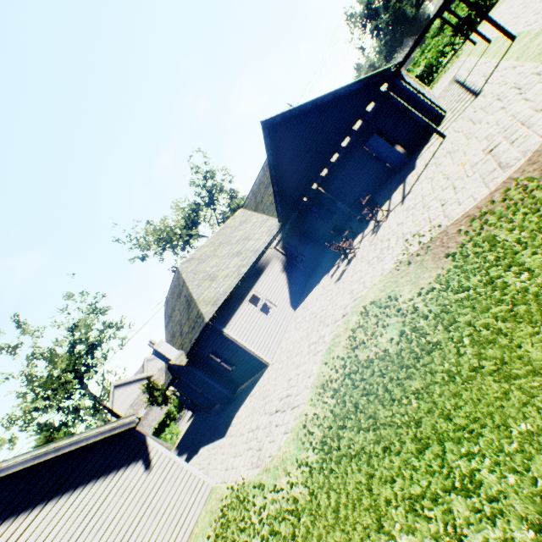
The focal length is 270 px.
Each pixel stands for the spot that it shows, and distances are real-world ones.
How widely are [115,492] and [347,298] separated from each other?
29.6 feet

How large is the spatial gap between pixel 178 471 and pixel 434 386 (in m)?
8.82

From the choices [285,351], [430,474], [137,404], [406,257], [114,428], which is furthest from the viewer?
[137,404]

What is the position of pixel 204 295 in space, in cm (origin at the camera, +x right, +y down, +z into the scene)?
(-349, 127, 1421)

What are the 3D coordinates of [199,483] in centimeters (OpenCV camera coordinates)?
(-233, 693, 882)

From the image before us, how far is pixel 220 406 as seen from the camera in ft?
54.7

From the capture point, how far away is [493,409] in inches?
113

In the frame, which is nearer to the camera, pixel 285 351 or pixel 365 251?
pixel 365 251

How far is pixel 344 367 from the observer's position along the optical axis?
619 cm

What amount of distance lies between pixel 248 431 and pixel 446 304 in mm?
7804

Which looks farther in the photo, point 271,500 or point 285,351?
point 285,351

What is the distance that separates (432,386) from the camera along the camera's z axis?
373 cm

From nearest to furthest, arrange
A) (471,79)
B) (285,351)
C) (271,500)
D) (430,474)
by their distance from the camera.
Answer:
(430,474)
(271,500)
(285,351)
(471,79)

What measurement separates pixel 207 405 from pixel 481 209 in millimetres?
19262

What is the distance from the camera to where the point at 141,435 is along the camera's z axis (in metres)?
8.86

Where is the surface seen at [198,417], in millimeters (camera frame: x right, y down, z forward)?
(-5903, 11910, 22094)

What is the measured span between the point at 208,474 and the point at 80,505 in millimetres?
4154

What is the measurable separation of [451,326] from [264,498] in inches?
203

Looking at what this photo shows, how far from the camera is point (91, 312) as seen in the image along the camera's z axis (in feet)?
94.9

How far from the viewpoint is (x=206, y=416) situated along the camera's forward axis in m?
19.0

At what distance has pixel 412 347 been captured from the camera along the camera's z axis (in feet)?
15.0

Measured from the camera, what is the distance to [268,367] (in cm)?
1234

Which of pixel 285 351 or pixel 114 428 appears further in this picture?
pixel 285 351
